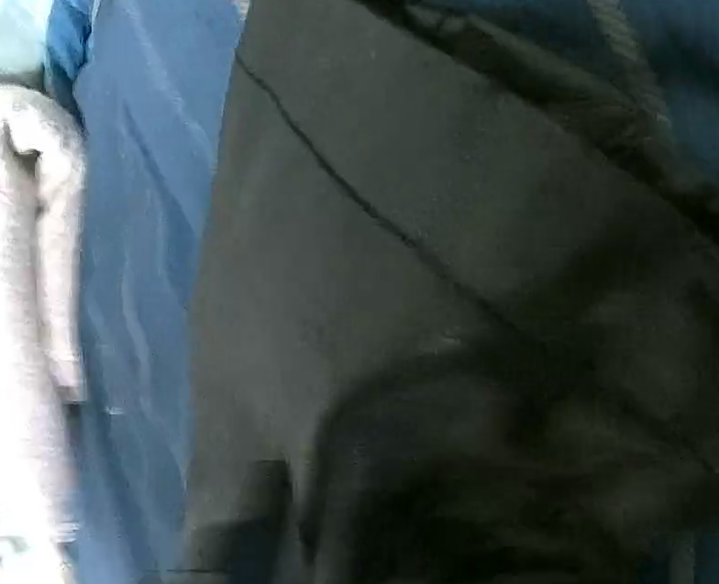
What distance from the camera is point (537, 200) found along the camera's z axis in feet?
0.222

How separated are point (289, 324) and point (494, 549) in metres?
0.055

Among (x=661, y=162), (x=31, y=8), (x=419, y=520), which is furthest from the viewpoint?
(x=31, y=8)

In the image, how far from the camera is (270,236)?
0.355 feet

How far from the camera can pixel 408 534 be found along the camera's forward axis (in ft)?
0.295

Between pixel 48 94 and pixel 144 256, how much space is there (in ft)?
0.581

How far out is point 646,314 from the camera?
6.1 cm

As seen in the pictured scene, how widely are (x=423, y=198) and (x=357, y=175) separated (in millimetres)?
14

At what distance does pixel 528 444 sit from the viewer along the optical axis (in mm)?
74

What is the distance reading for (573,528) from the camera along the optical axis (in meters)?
0.075

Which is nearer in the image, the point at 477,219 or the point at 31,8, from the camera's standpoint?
the point at 477,219

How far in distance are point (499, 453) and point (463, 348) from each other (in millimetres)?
16

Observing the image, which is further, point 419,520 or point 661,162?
point 419,520

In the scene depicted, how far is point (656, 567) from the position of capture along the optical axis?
6.9 centimetres

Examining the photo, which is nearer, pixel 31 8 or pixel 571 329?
pixel 571 329

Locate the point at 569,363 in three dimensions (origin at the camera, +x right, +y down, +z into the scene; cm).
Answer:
(2.8, 0.9, 7.0)

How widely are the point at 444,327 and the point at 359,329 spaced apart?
0.017 metres

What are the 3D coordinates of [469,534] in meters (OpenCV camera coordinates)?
(0.018, 0.040, 0.084)

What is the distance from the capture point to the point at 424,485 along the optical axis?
0.085 meters

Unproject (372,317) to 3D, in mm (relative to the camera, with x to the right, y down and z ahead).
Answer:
(2, 4, 89)

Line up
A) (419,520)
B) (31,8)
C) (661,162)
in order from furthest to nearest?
(31,8) > (419,520) > (661,162)

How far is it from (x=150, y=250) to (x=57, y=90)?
0.172 m

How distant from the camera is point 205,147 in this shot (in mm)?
158
